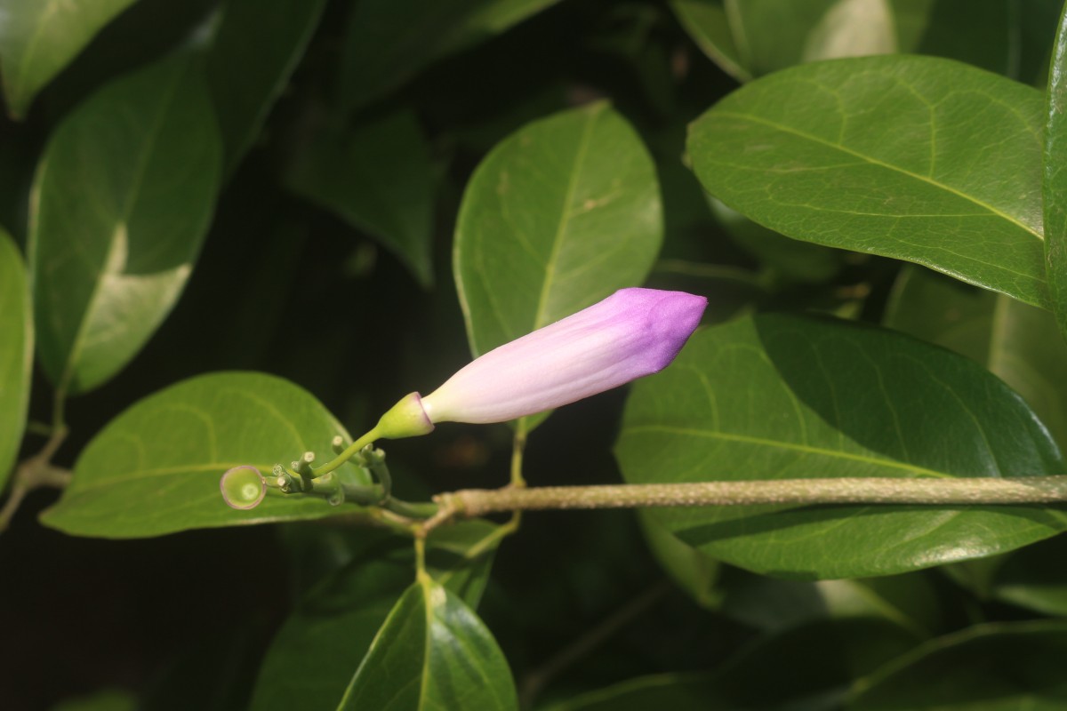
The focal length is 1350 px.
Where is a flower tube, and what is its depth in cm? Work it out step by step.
Pixel: (557, 362)
Endpoints: (378, 432), (704, 304)
Size in pixels = √((704 - 378)² + (432 - 304)²) = 350 px
Real size ≈ 5.3 cm
Depth = focal length · real size / size in pixels = 1350 · 5.3 / 350 = 20.4 cm
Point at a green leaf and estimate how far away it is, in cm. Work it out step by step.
Pixel: (890, 164)
Endpoints: (694, 123), (1040, 196)
Size in pixels = √((1040 - 694)² + (196 - 123)²) = 354 px
Real size ≈ 5.8 cm
Depth = focal length · real size / size in pixels = 1350 · 5.8 / 354 = 22.1 cm
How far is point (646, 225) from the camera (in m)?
0.271
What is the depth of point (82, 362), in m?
0.305
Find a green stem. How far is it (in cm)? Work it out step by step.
Pixel: (346, 453)
Endpoints: (313, 476), (377, 431)
Size in pixels = √((377 - 313)² + (476 - 431)²) = 78 px
Real size ≈ 1.2 cm
Depth = focal length · real size / size in pixels = 1350 · 1.2 / 78 = 20.8 cm
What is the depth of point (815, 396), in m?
0.240
